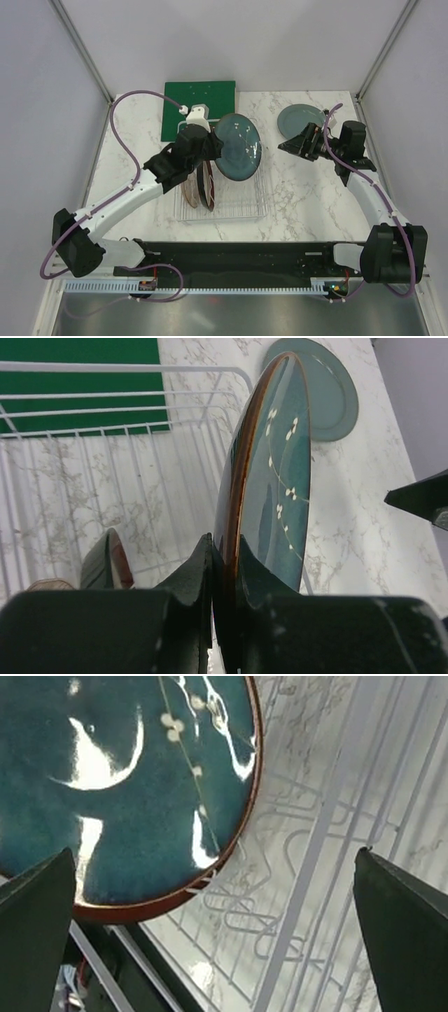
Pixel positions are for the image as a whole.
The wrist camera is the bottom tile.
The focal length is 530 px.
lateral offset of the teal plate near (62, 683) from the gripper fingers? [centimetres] Close to 7.7 cm to the left.
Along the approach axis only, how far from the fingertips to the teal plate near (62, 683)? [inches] 5.2 in ahead.
